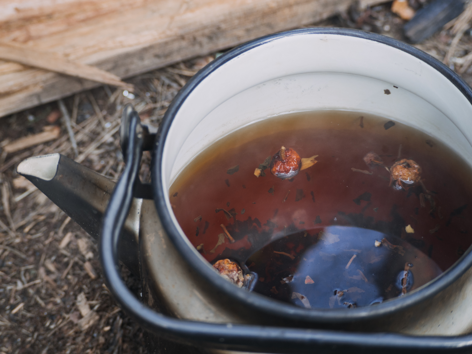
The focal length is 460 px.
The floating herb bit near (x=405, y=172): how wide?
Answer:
Close to 0.6 in.
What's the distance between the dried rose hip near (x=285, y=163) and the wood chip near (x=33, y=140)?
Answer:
~7.6 in
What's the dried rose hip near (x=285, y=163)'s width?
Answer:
My estimate is 0.6 in.
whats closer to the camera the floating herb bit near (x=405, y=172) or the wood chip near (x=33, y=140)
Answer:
Pretty sure it's the floating herb bit.
